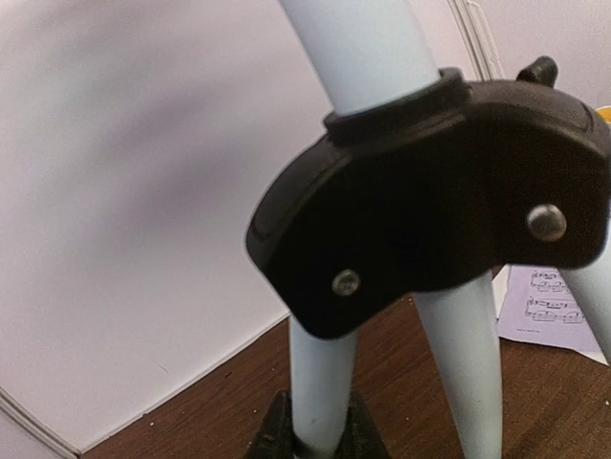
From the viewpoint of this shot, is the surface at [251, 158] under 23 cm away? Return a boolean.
False
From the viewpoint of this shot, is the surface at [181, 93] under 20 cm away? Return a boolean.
False
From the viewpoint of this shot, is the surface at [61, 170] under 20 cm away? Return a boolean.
False
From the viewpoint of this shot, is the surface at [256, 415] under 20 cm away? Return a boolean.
False
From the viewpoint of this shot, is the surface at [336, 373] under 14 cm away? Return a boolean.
True
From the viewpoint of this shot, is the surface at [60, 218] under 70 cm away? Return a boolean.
True
